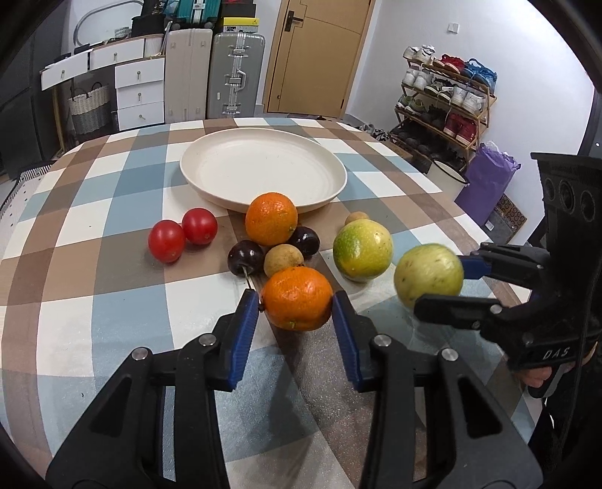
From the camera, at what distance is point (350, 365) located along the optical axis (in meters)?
0.07

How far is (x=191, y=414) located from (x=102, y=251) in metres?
0.25

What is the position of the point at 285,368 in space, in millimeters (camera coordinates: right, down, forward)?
(-7, 105, 162)

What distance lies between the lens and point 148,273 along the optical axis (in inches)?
7.72

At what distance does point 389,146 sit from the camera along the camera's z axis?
1.84 m

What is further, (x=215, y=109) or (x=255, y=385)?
(x=215, y=109)

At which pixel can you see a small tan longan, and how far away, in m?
(283, 260), 0.199 m

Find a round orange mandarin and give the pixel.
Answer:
(297, 298)

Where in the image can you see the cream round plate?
(211, 184)

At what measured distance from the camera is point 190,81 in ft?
4.38

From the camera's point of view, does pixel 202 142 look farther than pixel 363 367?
Yes

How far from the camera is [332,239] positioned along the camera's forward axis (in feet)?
0.93

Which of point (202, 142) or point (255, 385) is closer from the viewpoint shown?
point (255, 385)

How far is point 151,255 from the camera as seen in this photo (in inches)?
8.34

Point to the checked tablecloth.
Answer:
(75, 263)

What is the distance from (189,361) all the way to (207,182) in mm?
289

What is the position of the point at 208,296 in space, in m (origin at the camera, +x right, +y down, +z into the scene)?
(-0.079, 0.054, 0.196)

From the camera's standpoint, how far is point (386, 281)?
245 millimetres

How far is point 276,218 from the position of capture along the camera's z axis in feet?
0.66

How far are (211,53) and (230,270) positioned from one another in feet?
5.96

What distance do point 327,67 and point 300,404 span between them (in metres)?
2.94
